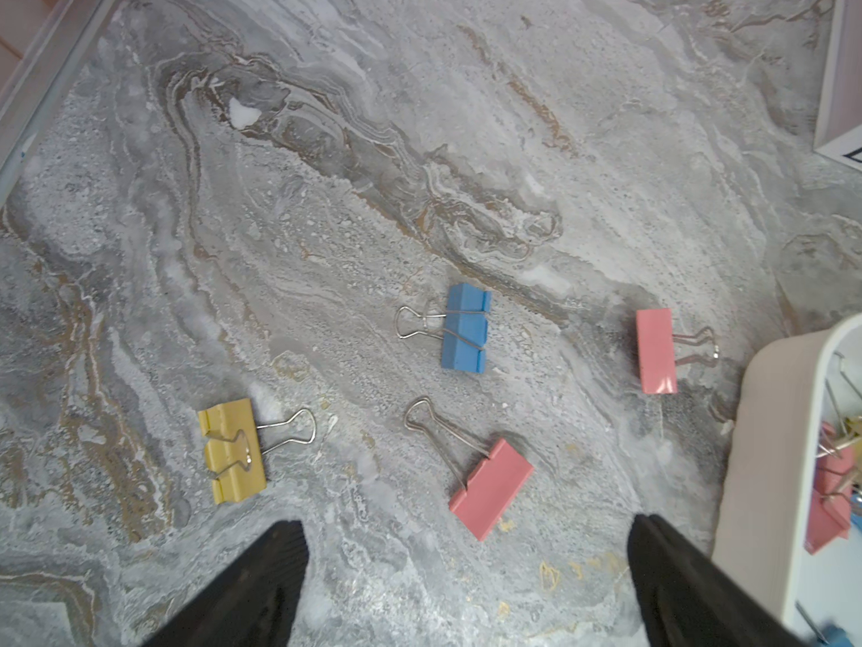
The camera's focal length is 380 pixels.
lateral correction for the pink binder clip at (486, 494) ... Right
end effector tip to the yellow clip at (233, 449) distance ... 171 millimeters
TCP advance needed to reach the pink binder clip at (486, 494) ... 93 millimeters
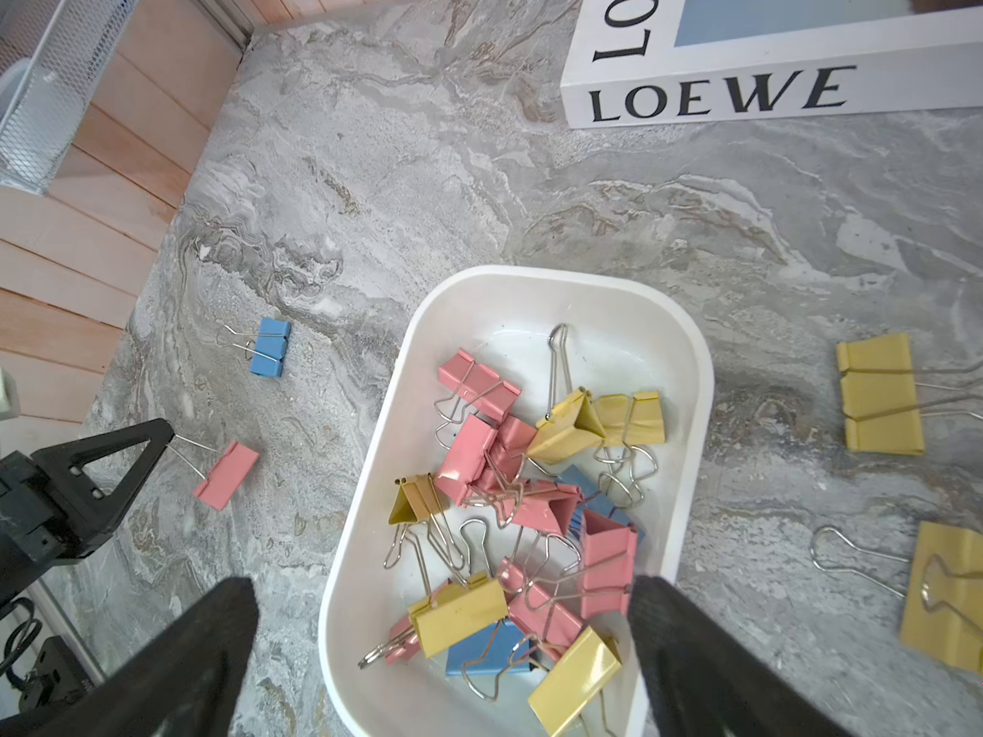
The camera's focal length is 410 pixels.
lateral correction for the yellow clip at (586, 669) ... Right
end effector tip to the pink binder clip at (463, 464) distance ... 168 millimeters
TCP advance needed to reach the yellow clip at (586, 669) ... 58 millimeters
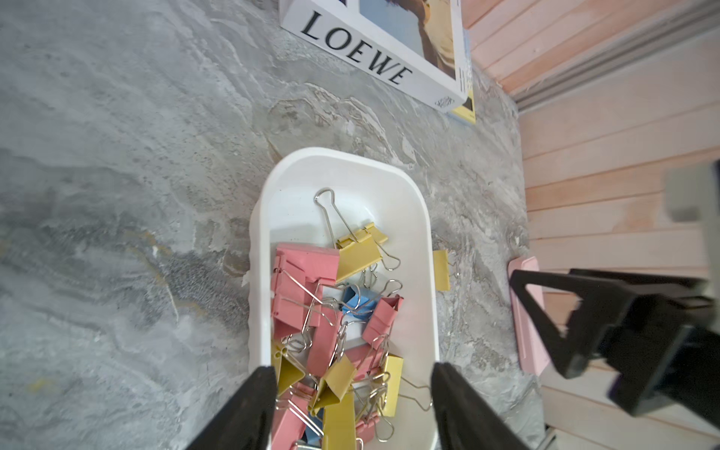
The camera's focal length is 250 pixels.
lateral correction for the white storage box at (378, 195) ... Right
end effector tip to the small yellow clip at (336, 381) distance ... 114 millimeters
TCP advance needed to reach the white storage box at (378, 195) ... 170 millimeters
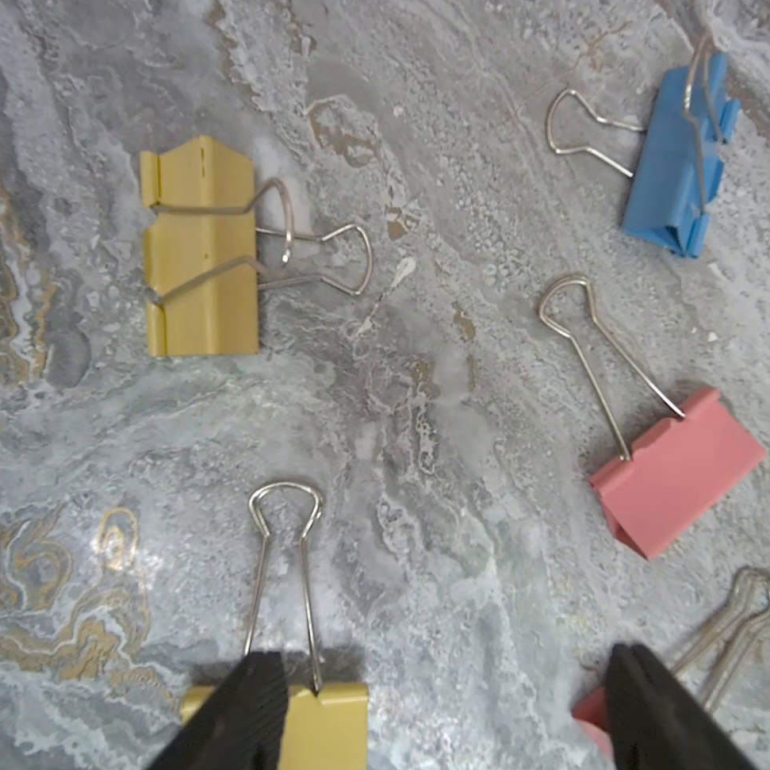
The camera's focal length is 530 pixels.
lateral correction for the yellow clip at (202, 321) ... Left
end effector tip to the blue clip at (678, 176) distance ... 137 millimeters
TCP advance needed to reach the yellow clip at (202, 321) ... 58 millimeters
